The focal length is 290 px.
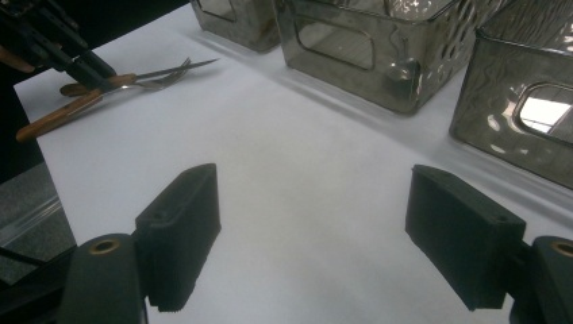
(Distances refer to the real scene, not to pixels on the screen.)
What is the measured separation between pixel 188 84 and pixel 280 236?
22.2 cm

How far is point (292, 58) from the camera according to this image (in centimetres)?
29.6

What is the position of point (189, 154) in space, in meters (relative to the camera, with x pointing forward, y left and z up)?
(0.253, 0.083, 0.006)

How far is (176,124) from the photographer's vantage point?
0.28 meters

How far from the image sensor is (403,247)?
168 mm

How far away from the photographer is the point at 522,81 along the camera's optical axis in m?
0.15

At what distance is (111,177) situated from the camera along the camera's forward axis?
25.2 centimetres

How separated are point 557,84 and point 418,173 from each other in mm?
107

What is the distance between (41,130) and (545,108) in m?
0.43

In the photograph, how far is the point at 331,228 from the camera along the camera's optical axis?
0.603 ft

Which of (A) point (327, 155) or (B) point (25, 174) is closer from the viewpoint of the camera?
(A) point (327, 155)

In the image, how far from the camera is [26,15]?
0.30 metres

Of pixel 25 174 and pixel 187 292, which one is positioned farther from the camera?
pixel 25 174

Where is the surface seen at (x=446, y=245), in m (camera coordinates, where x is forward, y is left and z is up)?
(0.082, -0.045, -0.023)

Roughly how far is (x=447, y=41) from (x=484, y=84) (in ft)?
0.18

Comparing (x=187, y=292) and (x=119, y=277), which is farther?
(x=187, y=292)

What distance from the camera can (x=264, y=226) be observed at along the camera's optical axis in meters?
0.19
